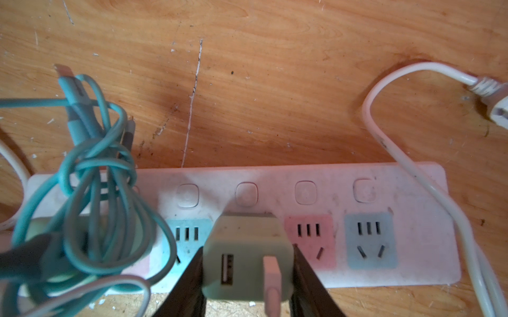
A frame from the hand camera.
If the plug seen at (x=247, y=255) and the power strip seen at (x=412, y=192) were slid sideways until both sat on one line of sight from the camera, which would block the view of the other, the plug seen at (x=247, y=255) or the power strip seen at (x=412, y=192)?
the plug
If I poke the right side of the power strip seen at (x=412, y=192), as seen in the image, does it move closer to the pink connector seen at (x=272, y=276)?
yes
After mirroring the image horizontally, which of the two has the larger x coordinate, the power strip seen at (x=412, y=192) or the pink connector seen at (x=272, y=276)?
the pink connector
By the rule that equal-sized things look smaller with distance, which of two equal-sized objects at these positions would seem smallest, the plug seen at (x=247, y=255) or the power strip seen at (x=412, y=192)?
the power strip
